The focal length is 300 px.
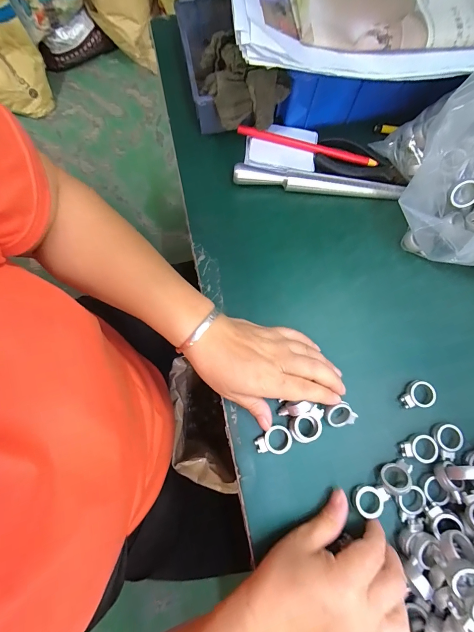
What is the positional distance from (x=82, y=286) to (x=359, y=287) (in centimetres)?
28.5

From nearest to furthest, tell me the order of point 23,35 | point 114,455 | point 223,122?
point 114,455 < point 223,122 < point 23,35

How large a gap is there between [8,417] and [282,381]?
193mm

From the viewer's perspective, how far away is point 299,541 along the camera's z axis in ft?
0.827

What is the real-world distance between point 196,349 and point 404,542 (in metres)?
0.256

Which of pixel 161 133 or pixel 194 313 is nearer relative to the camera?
pixel 194 313

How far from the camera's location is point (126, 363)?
12.90 inches

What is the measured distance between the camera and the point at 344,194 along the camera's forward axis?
0.353 metres

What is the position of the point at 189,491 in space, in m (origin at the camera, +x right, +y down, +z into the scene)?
(-0.067, 0.248, 0.427)

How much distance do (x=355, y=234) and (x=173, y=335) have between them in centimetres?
23.9

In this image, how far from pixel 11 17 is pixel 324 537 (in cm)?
187.2

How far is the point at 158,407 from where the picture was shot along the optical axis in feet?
1.263

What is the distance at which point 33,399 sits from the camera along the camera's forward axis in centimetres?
17.4

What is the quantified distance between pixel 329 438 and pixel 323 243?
0.210 metres

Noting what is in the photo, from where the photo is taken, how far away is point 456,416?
0.310 meters

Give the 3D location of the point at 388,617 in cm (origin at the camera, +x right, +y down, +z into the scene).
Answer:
(11.4, 22.6, 22.7)

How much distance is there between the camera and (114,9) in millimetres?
1188

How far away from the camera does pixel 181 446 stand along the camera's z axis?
46.9cm

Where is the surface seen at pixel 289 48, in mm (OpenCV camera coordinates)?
(45, -232, 262)

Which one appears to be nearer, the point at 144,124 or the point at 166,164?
the point at 166,164

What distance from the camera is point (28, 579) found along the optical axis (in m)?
0.148

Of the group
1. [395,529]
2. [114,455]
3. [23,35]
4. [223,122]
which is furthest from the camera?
[23,35]
